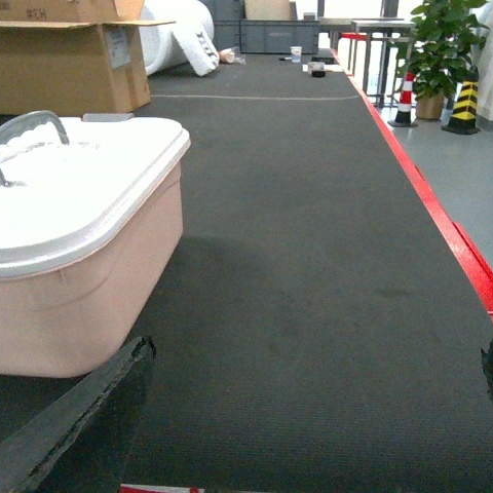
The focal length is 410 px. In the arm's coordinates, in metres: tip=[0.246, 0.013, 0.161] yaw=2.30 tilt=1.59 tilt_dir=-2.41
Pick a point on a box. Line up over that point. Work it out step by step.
Box: pixel (58, 258)
Going straight down, the gripper lands: below the picture
Gap right in the picture ≈ -0.154 m
Gap up in the picture ≈ 0.151 m
Picture right, in the arm's axes = (cos(yaw), sin(yaw)) = (cos(2.30), sin(2.30)) = (-0.666, 0.746)
Picture up, in the arm's axes = (-sin(yaw), cos(yaw)) = (-0.746, -0.666)
Move = gap right × picture right + gap up × picture up = -0.154 × (-0.666, 0.746) + 0.151 × (-0.746, -0.666) = (-0.010, -0.215) m
Target = tip + move = (0.246, 0.013) + (-0.010, -0.215) = (0.236, -0.202) m
Distance to move = √((-0.010)² + (-0.215)²) = 0.215 m
Lined up before moving (within 0.02 m)? 0.215 ≥ 0.02, so no
